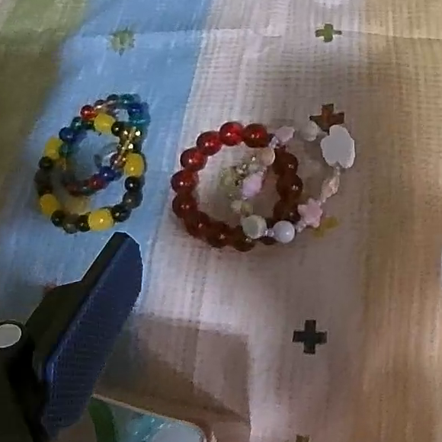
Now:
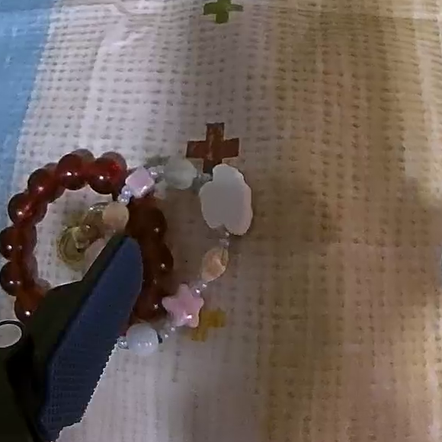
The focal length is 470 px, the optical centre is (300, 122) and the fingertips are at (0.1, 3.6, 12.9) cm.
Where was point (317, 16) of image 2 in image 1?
[390, 35]
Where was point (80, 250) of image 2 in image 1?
[237, 183]
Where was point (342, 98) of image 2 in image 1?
[409, 85]
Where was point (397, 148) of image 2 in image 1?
out of view
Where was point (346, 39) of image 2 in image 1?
[410, 49]
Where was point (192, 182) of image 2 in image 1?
[316, 136]
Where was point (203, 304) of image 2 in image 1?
[322, 213]
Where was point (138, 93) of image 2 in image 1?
[273, 84]
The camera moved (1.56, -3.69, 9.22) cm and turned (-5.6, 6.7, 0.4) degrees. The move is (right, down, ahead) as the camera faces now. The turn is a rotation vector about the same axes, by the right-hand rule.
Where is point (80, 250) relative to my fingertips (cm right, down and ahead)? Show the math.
Match in image 1: (237, 183)
Lens distortion: too large to triangulate
Depth by eye ≈ 14.8 cm
Right of the camera ≈ -7.7 cm
Down from the camera ≈ 4.5 cm
Offset = (right, down, depth) − fingertips = (-7.7, 4.5, 14.8) − (0.1, 3.6, 12.9) = (-7.8, 0.9, 1.9) cm
Between the fingers? no
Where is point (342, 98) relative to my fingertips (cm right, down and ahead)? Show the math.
Match in image 1: (409, 85)
Lens distortion: small
Corrected for the turn = (409, 85) rotated by (5.6, -6.7, -0.4) degrees = (353, 39)
Parallax in y = 39 − 98 = -59 px
Pixels from centre = 39 − 122 = -83 px
Depth = (focal length × move down − pixels from centre × move ahead) / parallax = (470 × (-3.69) − (-83) × 9.22) / (-59) = (-1734.3 − (-765.26)) / (-59) = -969.04 / (-59) = 16.4 cm
Right of the camera = (x − centre x) × depth / focal length = (342 − 300) × 16.4 / 470 = 1.5 cm
Down from the camera = (y − centre y) × depth / focal length = (98 − 122) × 16.4 / 470 = -0.8 cm
Offset = (right, down, depth) − fingertips = (1.5, -0.8, 16.4) − (0.1, 3.6, 12.9) = (1.4, -4.4, 3.5) cm
Between the fingers? no
